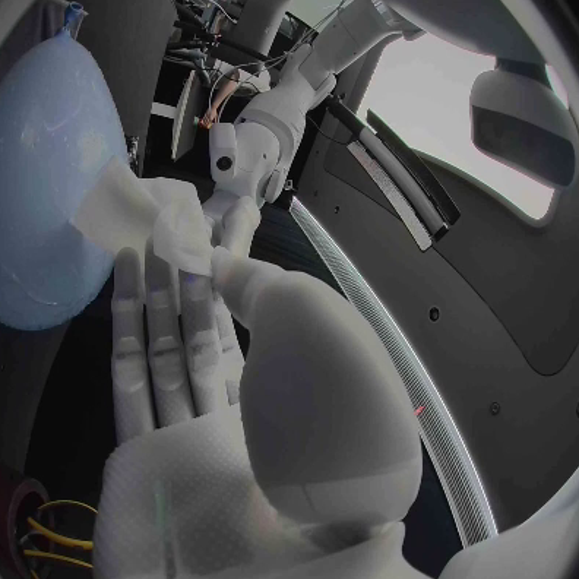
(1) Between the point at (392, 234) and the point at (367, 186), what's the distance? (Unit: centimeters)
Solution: 50.2 centimeters
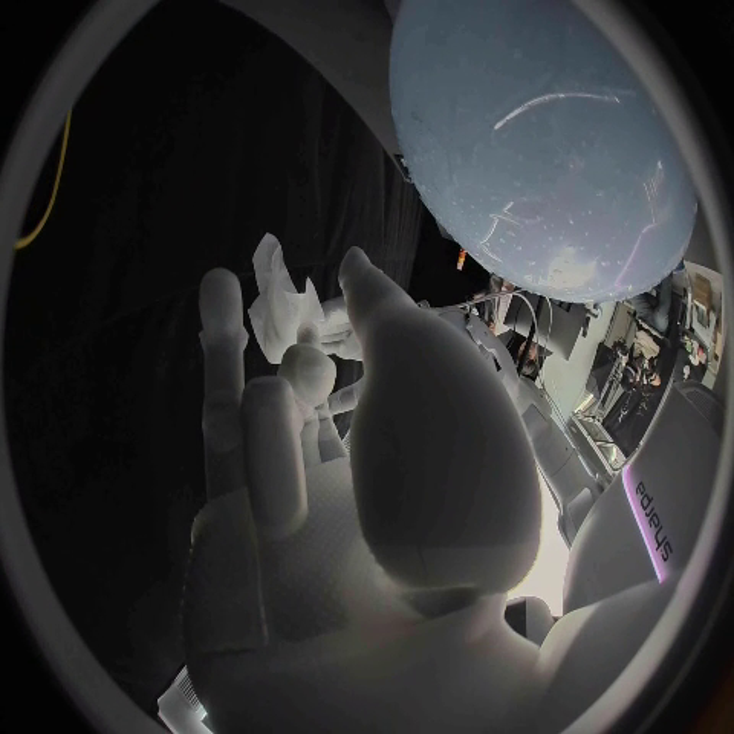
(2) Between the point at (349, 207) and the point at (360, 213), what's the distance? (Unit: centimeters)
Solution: 12.1 centimeters
